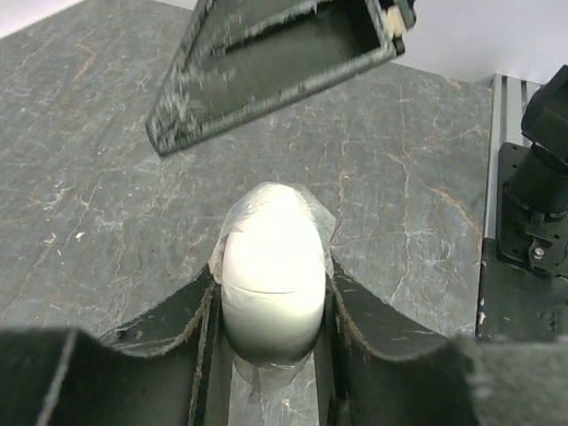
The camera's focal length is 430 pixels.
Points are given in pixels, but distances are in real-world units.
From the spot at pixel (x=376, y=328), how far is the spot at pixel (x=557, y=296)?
38.3 centimetres
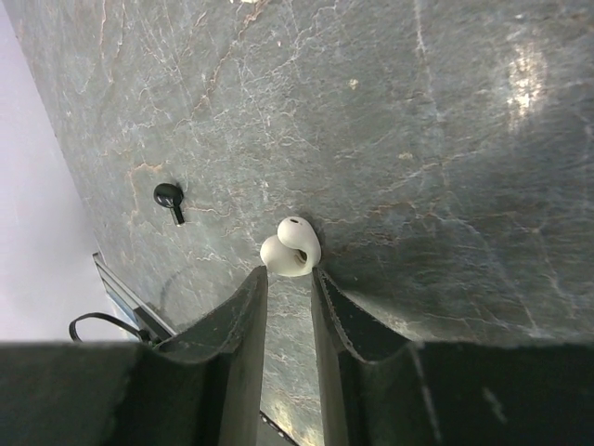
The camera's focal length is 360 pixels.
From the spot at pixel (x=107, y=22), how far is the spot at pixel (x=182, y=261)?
16.6 centimetres
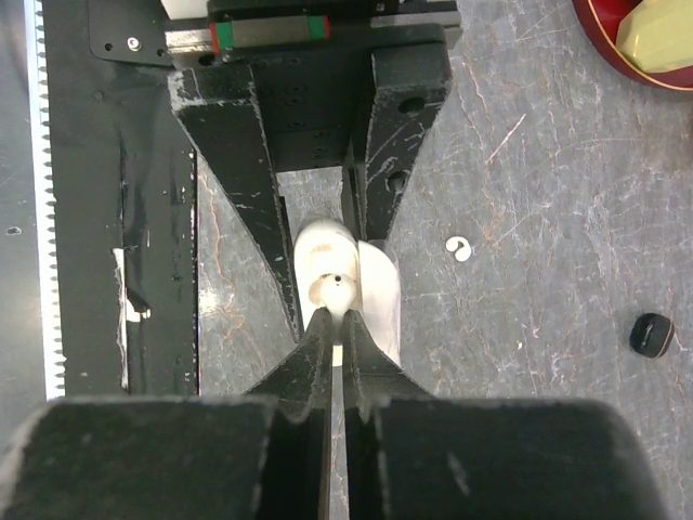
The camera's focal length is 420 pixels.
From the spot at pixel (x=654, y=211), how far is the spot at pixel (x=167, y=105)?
55.0 centimetres
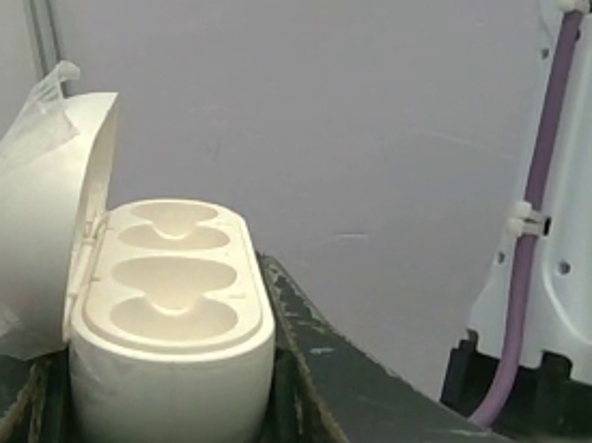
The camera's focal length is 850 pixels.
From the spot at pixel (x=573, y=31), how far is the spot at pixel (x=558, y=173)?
6.2 centimetres
